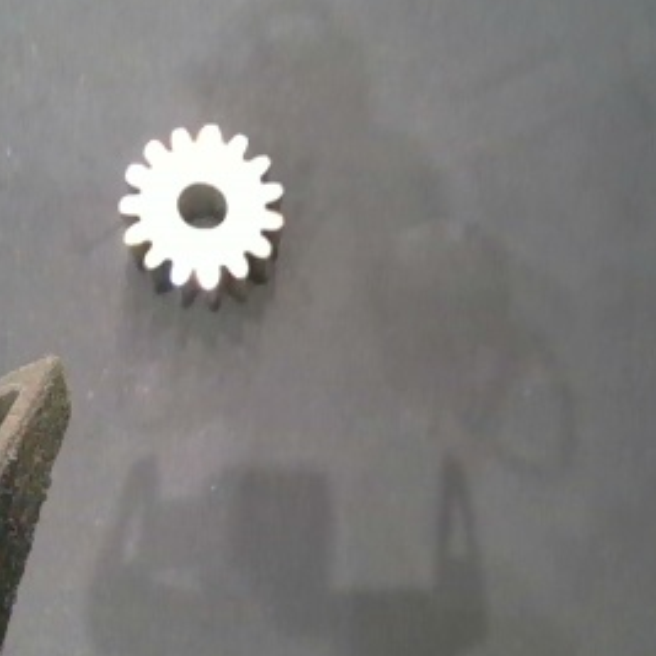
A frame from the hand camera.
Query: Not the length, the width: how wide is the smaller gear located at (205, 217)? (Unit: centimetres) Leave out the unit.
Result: 4.8
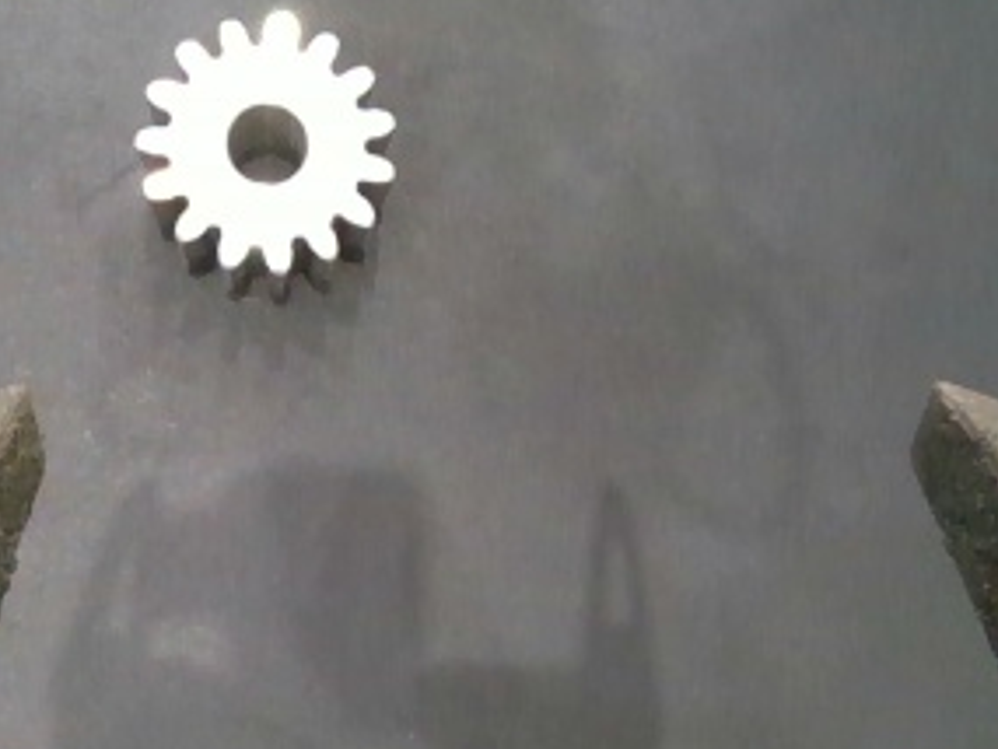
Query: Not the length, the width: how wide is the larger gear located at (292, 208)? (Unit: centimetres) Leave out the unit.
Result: 4.7
